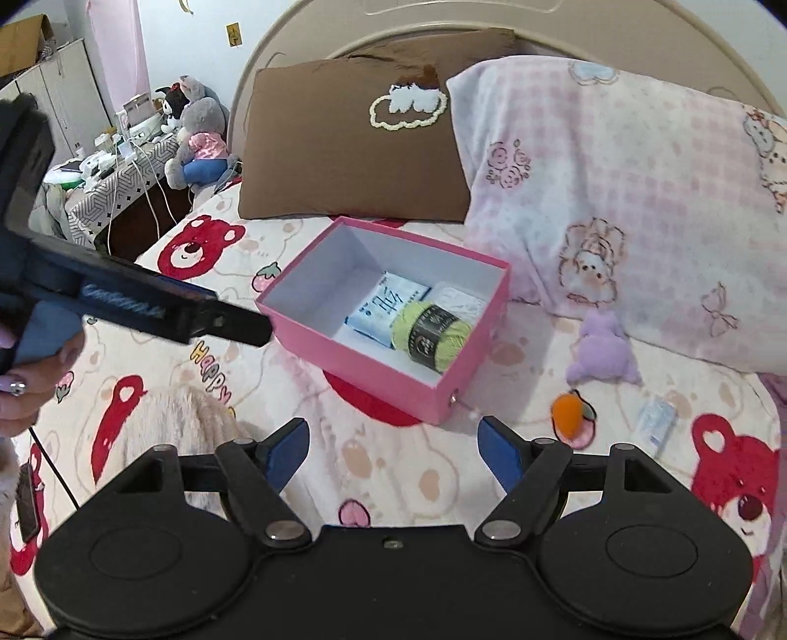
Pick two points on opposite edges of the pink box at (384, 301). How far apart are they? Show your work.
True size ≈ 22.4 cm
Edge pixels: (344, 380), (418, 235)
Apparent size = √((418 - 344)² + (380 - 235)²) = 163 px
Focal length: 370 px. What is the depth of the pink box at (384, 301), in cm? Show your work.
Depth = focal length × true size / apparent size = 370 × 22.4 / 163 = 50.8 cm
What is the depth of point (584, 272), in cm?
44.6
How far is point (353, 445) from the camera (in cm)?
42.5
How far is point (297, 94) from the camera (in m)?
0.625
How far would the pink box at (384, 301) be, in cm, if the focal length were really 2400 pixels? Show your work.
Depth = focal length × true size / apparent size = 2400 × 22.4 / 163 = 329.8 cm
